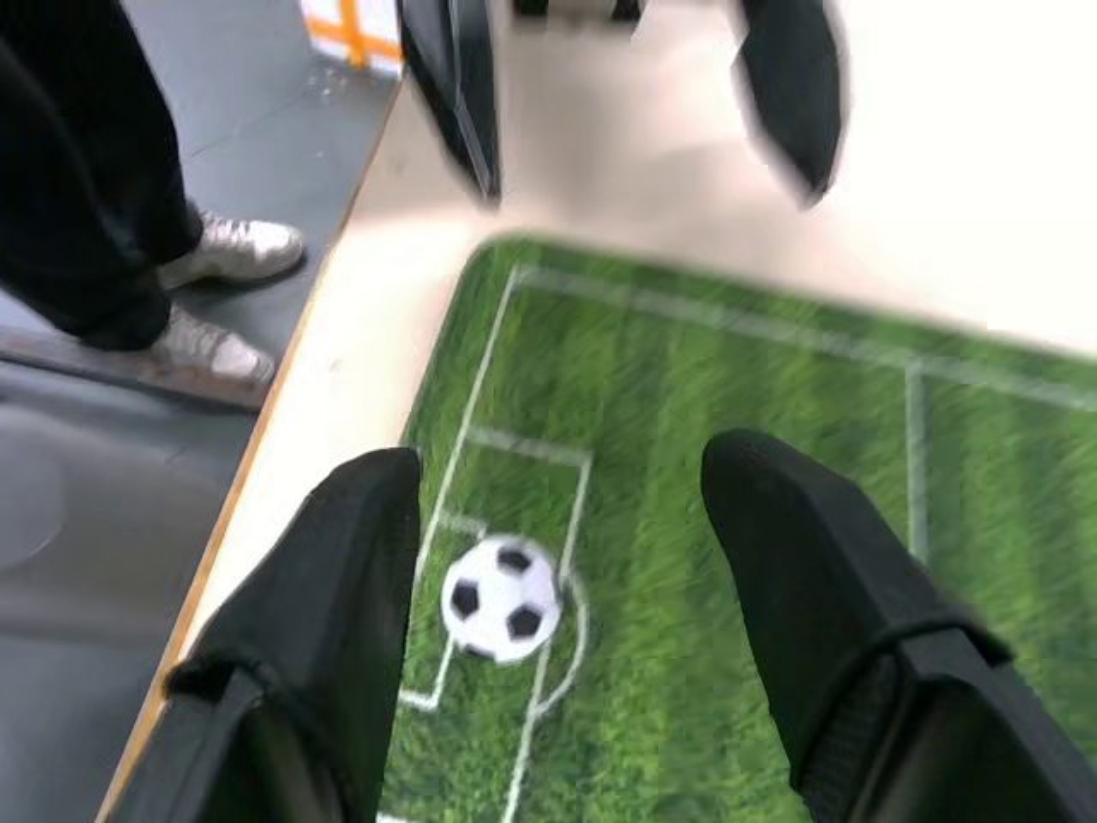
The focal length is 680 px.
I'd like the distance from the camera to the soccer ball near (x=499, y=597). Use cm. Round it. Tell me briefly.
The estimated depth of the soccer ball near (x=499, y=597) from the camera is 14 centimeters.

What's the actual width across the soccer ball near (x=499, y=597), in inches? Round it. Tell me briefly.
For the soccer ball near (x=499, y=597), the width is 1 inch.

